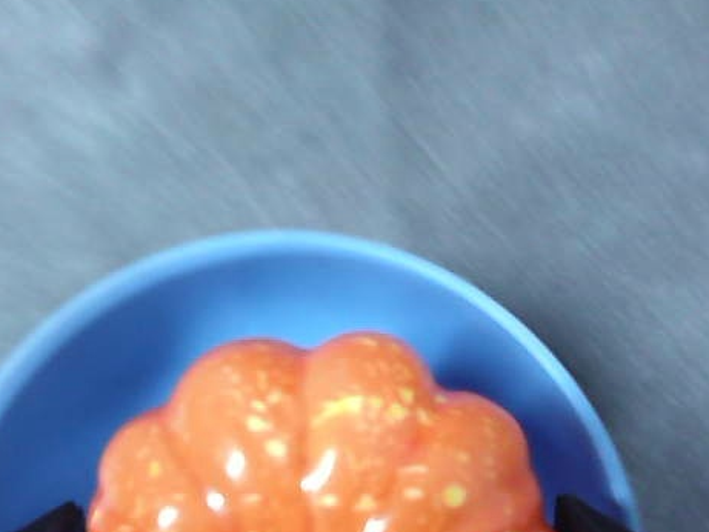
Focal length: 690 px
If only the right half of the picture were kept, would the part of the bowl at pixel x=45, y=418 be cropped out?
yes
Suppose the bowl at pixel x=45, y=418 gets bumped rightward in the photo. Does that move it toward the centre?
yes
